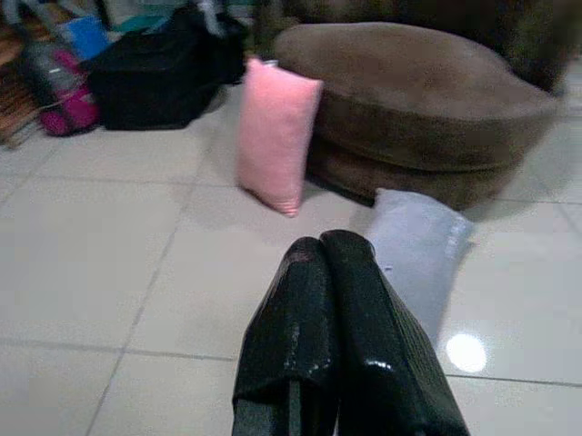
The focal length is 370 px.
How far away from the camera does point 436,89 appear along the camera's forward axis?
85.2 cm

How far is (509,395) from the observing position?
0.732 meters

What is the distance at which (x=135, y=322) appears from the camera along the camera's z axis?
0.837 m

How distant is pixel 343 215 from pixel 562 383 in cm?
62.0

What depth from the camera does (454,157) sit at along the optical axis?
90.2cm

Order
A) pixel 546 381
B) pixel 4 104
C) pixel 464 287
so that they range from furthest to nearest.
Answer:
1. pixel 4 104
2. pixel 464 287
3. pixel 546 381

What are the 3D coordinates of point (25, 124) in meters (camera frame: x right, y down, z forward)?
(-1.028, -0.349, 1.398)

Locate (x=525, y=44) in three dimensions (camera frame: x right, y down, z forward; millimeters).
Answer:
(550, -414, 892)

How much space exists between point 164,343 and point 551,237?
1.039 m

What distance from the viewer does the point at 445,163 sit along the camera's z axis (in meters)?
0.917

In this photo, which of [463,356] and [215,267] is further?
[215,267]

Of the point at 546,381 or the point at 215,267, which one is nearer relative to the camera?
the point at 546,381

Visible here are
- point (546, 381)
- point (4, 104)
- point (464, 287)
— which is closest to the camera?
point (546, 381)

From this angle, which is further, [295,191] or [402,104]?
[295,191]

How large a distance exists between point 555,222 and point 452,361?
1.909 ft

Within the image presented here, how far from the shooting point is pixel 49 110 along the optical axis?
4.249 ft

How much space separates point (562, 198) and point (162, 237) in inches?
47.13

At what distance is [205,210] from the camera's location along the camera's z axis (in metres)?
1.091

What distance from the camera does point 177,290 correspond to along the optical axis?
0.894 metres

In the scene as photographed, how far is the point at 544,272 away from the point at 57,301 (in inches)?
47.11

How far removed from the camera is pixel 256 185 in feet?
3.508

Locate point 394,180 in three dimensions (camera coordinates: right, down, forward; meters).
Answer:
(0.260, -0.097, 0.987)

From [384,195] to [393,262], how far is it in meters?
0.258
